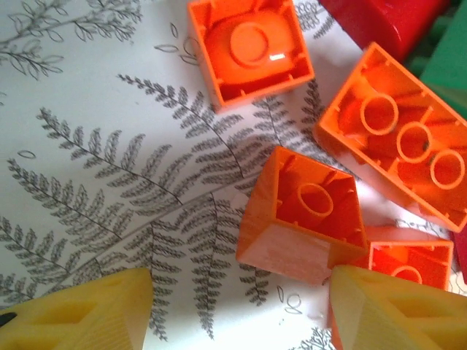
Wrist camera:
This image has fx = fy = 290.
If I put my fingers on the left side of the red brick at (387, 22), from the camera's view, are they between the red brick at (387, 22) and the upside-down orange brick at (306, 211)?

yes

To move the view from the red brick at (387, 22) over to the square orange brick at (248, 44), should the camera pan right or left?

left

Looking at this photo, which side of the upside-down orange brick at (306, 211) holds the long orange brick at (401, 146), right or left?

right

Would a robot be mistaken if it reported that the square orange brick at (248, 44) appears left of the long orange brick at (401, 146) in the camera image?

no

